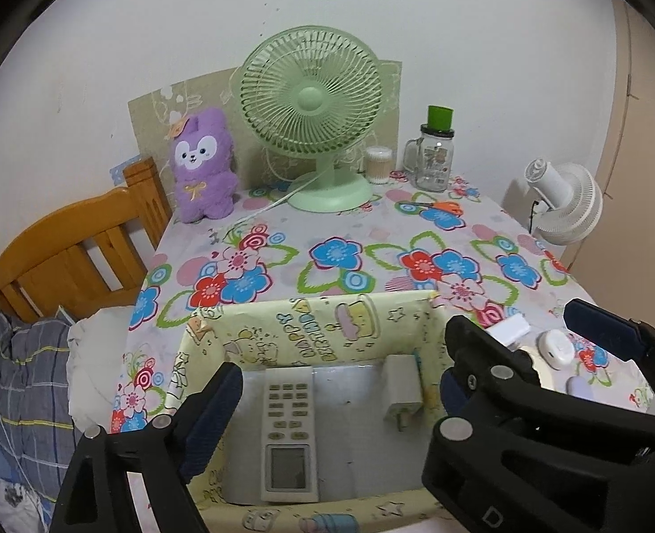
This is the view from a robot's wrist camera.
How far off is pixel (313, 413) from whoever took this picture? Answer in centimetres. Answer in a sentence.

The range from the camera to pixel (313, 413) is 19.4cm.

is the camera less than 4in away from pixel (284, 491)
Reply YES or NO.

NO.

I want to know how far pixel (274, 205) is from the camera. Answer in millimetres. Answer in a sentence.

From where the picture was taken, pixel (274, 205) is about 517mm away.

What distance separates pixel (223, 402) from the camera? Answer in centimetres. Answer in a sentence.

Pixel (223, 402) is at a depth of 8.8cm.

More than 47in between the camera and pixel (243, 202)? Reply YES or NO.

NO.

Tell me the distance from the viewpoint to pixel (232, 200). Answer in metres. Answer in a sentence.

The estimated depth of pixel (232, 200) from the camera is 0.554m.

